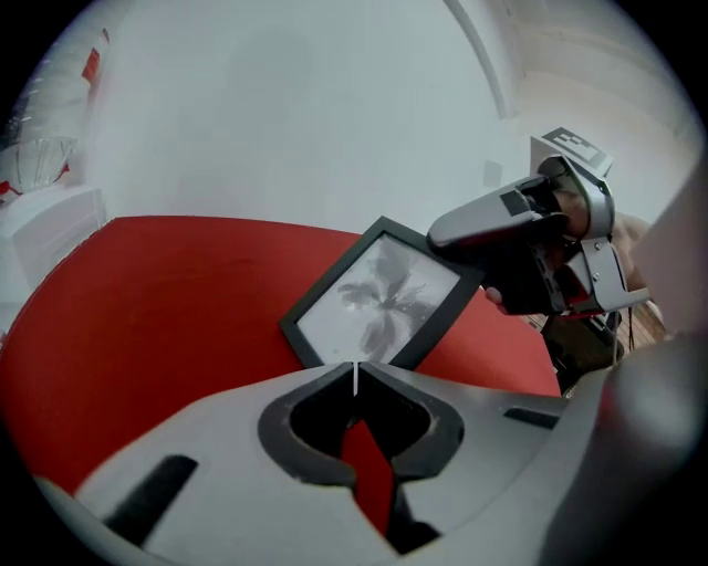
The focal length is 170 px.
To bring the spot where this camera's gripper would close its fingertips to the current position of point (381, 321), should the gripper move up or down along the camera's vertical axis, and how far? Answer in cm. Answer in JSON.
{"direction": "up", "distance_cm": 2.5}

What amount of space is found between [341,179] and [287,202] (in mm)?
196

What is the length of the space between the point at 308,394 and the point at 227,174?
0.502 metres

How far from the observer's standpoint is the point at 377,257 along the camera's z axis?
14.9cm

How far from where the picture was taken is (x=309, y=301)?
0.504 ft

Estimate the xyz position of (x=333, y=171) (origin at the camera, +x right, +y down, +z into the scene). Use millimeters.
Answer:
(-67, -354, 472)

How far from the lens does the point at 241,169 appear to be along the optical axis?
1.077 ft

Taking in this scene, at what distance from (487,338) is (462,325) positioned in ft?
0.196

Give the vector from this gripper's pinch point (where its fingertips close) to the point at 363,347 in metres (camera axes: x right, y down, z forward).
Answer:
(-0.001, -0.005, 0.009)

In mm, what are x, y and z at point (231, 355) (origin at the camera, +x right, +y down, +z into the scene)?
(-101, 60, 113)

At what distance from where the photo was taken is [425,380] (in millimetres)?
81

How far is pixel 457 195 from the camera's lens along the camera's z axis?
3.126 ft

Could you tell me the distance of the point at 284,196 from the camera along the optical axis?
43.5cm

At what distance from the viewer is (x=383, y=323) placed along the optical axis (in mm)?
121

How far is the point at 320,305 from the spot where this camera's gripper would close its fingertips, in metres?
0.064

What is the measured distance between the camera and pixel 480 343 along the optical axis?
0.823ft

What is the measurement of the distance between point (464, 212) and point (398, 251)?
0.202 ft

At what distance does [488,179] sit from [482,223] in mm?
1644

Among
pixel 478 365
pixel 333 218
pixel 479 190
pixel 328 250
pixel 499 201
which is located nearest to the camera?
pixel 499 201

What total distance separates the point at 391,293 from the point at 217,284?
20.2 centimetres

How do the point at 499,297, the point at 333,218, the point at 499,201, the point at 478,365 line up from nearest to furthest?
the point at 499,201, the point at 499,297, the point at 478,365, the point at 333,218

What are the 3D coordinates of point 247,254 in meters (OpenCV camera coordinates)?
(-0.182, -0.048, 0.254)

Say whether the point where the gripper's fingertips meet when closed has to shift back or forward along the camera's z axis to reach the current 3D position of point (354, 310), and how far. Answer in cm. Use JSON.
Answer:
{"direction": "forward", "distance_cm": 2.5}

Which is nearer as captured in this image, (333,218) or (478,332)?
(478,332)

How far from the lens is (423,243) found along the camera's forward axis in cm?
13.6

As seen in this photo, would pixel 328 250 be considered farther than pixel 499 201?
Yes

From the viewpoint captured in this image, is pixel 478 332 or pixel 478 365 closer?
pixel 478 365
